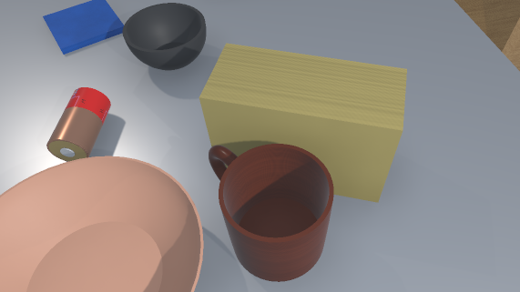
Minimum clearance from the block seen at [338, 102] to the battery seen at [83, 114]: 4 inches
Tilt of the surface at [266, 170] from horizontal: 89 deg
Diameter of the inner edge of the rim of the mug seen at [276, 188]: 3 inches
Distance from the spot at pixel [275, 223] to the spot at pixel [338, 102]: 4 inches
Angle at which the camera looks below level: 52 deg
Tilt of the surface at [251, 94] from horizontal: 0 deg
